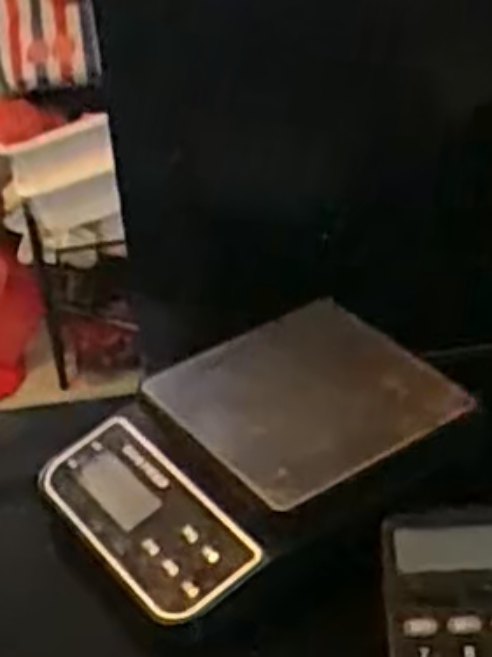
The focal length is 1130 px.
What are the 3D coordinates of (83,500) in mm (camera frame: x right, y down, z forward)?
(-91, 96, 626)

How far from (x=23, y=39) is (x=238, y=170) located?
0.525 metres

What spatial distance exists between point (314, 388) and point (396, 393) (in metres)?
0.047

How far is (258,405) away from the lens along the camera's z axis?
25.03 inches

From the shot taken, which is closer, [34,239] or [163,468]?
[163,468]

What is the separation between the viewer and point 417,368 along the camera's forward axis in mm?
667

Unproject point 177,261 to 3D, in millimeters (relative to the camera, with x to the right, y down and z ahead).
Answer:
(-106, -101, 1794)

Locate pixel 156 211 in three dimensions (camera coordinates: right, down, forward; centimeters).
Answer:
(-12.9, -16.7, 168.6)

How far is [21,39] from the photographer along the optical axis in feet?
6.094

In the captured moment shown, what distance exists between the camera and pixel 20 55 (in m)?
1.824

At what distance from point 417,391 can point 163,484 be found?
5.97 inches

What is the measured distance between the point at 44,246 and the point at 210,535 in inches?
53.19

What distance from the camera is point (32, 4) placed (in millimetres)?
1835

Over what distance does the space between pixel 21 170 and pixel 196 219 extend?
30.2 centimetres

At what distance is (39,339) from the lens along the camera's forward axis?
6.794 feet

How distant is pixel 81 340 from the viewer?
2.036 meters

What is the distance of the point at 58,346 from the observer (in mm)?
2072

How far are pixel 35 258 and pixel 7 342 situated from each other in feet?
0.749

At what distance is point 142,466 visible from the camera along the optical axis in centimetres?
62.9
